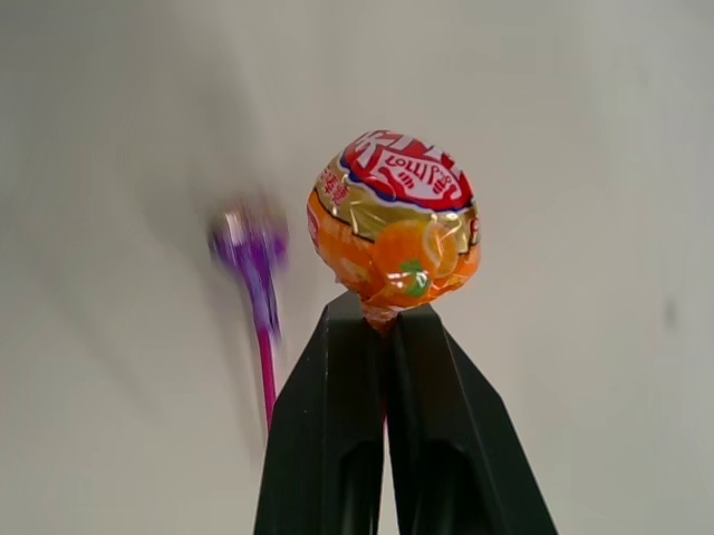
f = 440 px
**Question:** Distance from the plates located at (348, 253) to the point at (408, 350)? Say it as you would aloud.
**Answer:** not found

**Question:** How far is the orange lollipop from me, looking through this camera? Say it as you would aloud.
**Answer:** seven centimetres

